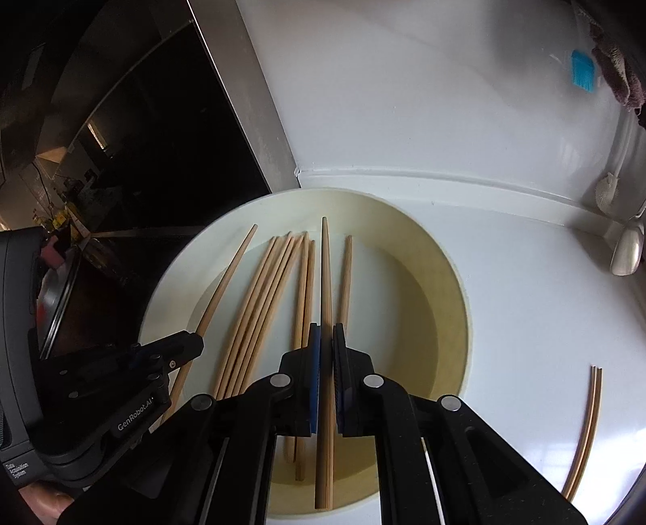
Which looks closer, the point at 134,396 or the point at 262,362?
the point at 134,396

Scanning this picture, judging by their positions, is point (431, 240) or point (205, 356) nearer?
point (431, 240)

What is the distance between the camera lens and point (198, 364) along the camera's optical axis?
223mm

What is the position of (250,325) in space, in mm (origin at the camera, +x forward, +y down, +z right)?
(230, 49, -70)

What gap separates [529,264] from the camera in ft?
0.74

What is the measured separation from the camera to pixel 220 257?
0.28 m

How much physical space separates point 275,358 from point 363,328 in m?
0.08

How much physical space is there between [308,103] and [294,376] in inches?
11.55

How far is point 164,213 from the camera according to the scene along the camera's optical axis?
0.38 m

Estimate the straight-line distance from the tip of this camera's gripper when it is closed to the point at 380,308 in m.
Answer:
0.10

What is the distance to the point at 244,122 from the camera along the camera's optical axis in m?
0.21

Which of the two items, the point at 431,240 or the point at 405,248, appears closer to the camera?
the point at 431,240

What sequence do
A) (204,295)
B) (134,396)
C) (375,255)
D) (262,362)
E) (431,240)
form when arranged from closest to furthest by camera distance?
(134,396) < (431,240) < (262,362) < (375,255) < (204,295)

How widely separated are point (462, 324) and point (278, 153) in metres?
0.28

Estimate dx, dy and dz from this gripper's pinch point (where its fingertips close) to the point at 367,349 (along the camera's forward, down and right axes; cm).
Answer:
(7.1, 2.7, 3.6)

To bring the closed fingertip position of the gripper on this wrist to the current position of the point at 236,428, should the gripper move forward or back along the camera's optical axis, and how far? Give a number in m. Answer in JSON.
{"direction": "back", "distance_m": 0.076}

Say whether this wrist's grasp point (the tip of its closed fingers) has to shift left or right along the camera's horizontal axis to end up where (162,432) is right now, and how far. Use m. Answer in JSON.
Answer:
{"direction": "left", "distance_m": 0.047}

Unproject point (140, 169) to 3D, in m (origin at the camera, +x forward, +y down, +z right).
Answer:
(0.287, -0.166, -0.288)

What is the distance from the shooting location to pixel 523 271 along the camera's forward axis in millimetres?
223

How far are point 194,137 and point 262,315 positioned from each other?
0.22 m

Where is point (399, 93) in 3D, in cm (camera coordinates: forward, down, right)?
(20.9, -19.8, 8.3)

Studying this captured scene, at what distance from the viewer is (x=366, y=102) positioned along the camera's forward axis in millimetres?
230

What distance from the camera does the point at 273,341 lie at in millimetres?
222

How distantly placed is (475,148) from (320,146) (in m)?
0.20

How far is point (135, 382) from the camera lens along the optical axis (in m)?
0.09

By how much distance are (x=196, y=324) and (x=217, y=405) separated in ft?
0.71

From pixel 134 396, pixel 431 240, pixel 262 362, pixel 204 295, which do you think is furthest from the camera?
pixel 204 295
